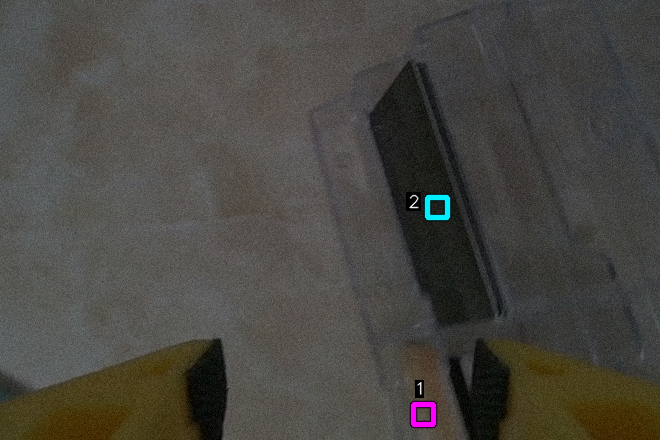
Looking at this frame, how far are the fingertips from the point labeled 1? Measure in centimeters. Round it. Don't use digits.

Sixteen centimetres.

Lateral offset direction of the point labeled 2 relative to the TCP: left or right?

Right.

